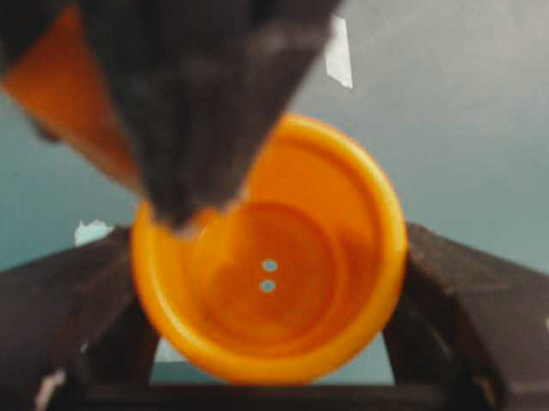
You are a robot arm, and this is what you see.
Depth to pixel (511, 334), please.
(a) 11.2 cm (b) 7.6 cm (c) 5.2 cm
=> (b) 7.6 cm
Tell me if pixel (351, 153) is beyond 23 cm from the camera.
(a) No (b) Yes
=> (a) No
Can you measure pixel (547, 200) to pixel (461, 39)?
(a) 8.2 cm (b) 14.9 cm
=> (a) 8.2 cm
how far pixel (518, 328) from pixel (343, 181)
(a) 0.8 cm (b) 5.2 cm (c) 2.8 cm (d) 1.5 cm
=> (b) 5.2 cm
